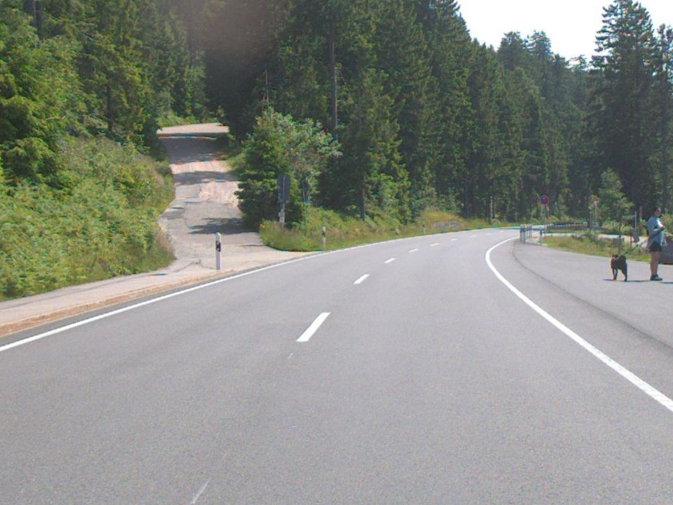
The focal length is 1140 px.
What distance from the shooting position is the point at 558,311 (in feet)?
58.5

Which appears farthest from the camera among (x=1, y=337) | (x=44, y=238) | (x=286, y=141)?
(x=286, y=141)

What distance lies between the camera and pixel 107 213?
34.5m

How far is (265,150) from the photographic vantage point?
59.0 meters

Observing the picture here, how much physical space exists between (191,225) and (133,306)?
40.4 metres

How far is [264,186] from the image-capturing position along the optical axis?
58.1 meters

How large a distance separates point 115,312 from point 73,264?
9.68 meters

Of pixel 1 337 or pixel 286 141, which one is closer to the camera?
pixel 1 337

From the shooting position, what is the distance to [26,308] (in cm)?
1901

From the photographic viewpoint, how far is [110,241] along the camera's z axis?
33869mm

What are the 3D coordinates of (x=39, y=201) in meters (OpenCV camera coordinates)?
(-7.89, -1.32, 30.90)

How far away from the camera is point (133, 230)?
34.9 meters

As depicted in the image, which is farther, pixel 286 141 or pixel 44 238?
pixel 286 141

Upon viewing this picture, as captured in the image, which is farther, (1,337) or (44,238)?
(44,238)

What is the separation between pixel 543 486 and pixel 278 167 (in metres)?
53.4

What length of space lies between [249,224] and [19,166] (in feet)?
93.3

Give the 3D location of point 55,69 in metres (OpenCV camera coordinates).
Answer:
(-8.18, -5.09, 33.62)

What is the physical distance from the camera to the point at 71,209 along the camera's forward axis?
31.0m

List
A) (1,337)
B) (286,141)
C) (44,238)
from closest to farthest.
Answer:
(1,337) → (44,238) → (286,141)

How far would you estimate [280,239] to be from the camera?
5329 cm

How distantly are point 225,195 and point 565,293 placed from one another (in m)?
52.1

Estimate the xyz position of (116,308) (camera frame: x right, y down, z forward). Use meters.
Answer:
(-3.69, 0.90, 19.50)

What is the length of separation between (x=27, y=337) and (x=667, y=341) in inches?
315
